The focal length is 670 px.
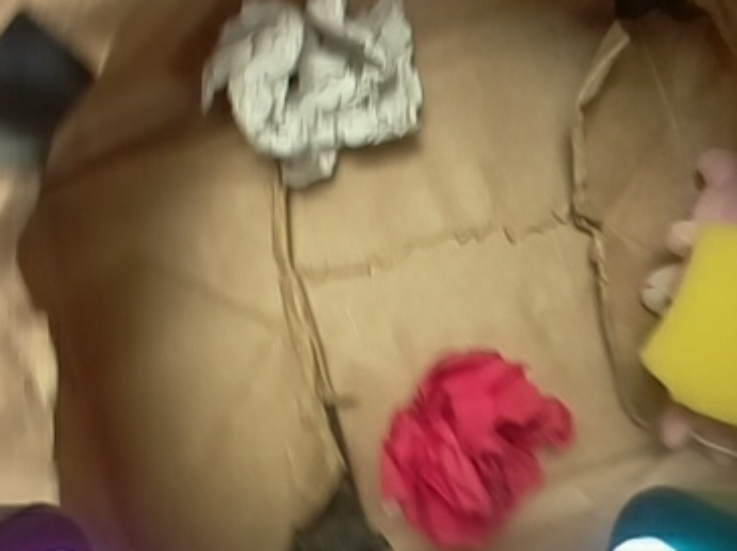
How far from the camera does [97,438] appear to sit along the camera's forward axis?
23.0cm

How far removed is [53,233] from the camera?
24.1 cm

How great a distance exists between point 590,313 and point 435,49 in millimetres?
116

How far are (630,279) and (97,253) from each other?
0.643 feet

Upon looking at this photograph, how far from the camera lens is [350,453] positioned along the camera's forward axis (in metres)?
0.232

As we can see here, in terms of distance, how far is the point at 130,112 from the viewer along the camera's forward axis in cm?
24.3

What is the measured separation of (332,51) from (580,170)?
97 millimetres

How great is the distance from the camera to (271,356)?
0.237 meters

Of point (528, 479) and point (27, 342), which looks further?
point (528, 479)

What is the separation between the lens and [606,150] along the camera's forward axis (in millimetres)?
252

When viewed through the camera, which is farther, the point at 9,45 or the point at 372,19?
the point at 372,19

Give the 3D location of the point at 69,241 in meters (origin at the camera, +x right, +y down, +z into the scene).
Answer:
(-0.110, -0.013, 0.241)

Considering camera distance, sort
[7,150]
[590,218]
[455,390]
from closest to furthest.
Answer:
[7,150], [455,390], [590,218]

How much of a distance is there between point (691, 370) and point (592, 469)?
0.214 feet

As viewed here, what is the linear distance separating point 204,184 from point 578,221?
13.8cm

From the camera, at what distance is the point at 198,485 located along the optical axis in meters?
0.228

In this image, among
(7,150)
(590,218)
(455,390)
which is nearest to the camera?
(7,150)

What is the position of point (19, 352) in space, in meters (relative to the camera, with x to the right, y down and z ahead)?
(-0.078, 0.017, 0.143)

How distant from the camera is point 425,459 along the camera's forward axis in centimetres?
20.2

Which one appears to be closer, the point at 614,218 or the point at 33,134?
the point at 33,134

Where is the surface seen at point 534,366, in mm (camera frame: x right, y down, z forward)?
(60, 33, 242)

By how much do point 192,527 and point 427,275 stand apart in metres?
0.123

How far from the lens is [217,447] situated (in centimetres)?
23.1
